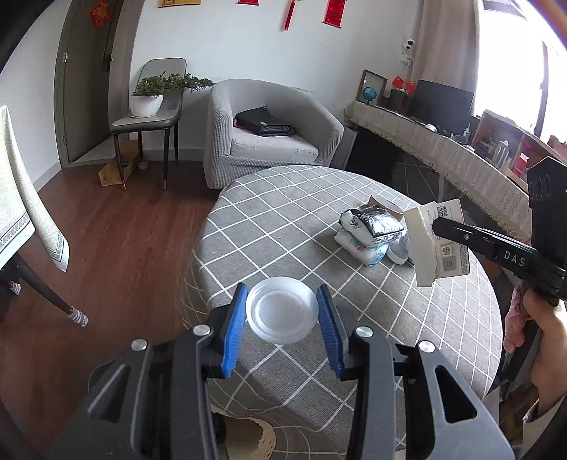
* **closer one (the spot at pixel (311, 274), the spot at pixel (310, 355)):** spot at pixel (310, 355)
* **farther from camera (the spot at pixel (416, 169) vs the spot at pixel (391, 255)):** spot at pixel (416, 169)
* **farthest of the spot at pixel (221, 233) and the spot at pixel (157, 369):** spot at pixel (221, 233)
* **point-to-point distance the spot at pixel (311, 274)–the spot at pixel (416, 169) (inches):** 65.8
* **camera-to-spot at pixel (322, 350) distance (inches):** 5.8
